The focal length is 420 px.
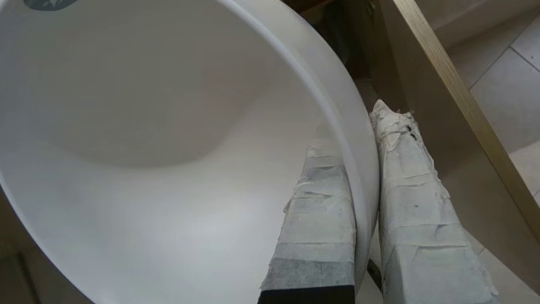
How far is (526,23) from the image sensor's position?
1.095 m

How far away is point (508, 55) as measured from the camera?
3.639 ft

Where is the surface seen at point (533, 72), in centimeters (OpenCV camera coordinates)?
(75.6, -22.8, 109.4)

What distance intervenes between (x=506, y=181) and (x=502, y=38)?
972mm

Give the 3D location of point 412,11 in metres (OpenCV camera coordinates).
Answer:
(0.125, -0.123, 0.348)

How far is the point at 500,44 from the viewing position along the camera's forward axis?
1110 millimetres

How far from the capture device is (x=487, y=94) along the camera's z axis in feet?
3.679

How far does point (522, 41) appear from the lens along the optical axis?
1099mm

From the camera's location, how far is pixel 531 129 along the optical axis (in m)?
1.095

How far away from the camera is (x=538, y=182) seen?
1.087m

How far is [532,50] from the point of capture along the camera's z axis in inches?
43.03
